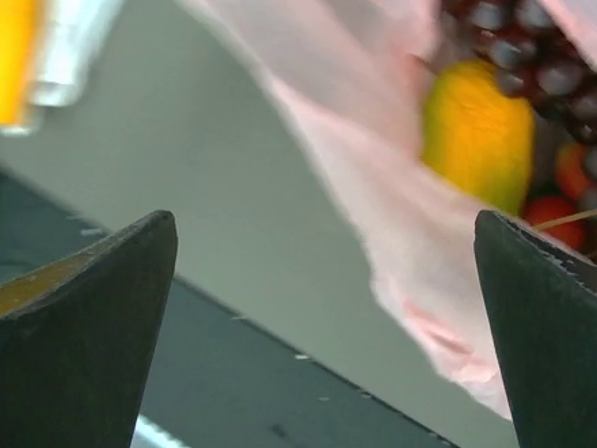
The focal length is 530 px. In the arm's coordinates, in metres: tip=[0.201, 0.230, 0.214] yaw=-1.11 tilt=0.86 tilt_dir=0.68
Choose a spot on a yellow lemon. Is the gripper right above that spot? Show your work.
Yellow lemon: at (478, 148)
Going straight down, the gripper lands at: (403, 168)
Offset right in the picture ~ 0.045 m
Offset up in the picture ~ 0.017 m
Picture right, in the arm's axes = (cos(yaw), sin(yaw)) = (cos(-1.11), sin(-1.11)) = (0.445, -0.896)
Picture up, in the arm's axes = (-sin(yaw), cos(yaw)) = (0.896, 0.445)
Move = offset right * picture right + offset up * picture up = 0.045 * (0.445, -0.896) + 0.017 * (0.896, 0.445) = (0.035, -0.033) m
Goal = tip + move = (0.201, 0.230) + (0.035, -0.033) = (0.236, 0.197) m
Distance to move = sqrt(0.035**2 + (-0.033)**2) = 0.048 m
Lined up (within 0.02 m)? 0.048 >= 0.02, so no
